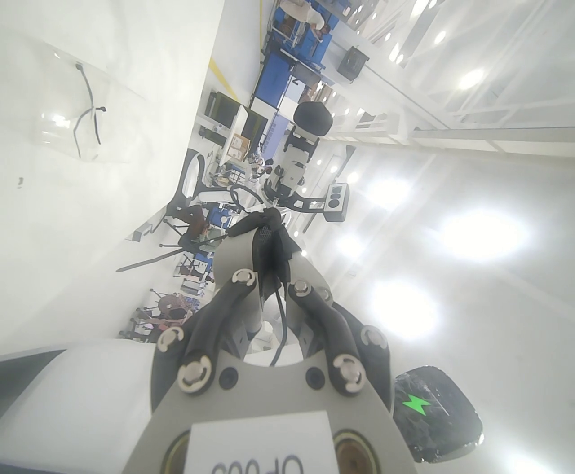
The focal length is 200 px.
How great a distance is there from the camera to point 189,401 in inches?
2.16

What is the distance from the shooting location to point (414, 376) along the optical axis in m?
0.523

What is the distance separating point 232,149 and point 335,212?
2.010 metres

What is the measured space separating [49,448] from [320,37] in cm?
653.6

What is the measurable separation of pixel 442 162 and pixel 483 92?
1.523 metres

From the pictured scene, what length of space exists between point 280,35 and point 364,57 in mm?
2014

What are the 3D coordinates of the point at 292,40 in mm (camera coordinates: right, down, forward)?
(355, -4458, 4569)

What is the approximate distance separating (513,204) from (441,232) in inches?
45.01

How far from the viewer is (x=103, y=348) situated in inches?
14.54

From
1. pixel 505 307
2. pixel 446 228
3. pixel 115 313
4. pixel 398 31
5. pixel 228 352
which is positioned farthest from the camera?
pixel 398 31

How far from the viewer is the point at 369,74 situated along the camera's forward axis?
4936 millimetres

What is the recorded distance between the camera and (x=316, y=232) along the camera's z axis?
21.259 feet

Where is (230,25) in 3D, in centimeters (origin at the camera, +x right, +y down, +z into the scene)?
(-58.1, -265.5, 253.4)

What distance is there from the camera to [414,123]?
5.353m

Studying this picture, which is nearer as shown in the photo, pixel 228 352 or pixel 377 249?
pixel 228 352

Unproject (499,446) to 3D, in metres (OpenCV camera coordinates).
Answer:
(3.361, 3.175, 3.012)

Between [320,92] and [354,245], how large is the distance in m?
4.821

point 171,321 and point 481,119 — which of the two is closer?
point 171,321

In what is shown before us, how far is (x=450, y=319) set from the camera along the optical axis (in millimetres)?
3856

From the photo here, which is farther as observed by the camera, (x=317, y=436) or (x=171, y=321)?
(x=171, y=321)

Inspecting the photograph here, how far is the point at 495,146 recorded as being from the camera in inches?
164.58

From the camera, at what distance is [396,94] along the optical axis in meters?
5.117

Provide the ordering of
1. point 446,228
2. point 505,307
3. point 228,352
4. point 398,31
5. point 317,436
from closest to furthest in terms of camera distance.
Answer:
point 317,436 → point 228,352 → point 505,307 → point 446,228 → point 398,31
